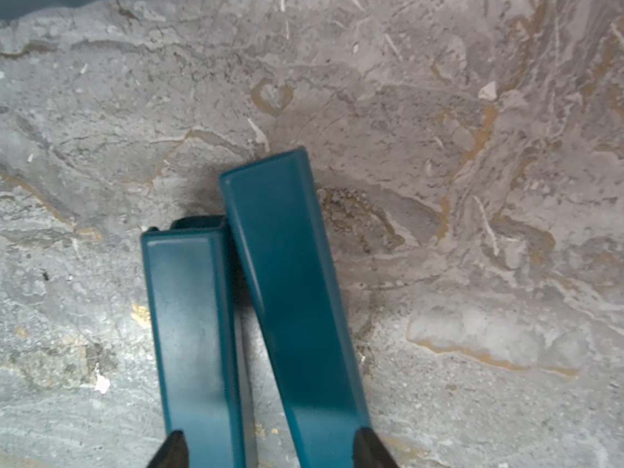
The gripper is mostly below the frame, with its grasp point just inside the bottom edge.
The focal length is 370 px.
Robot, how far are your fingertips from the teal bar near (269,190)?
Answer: 66 millimeters.
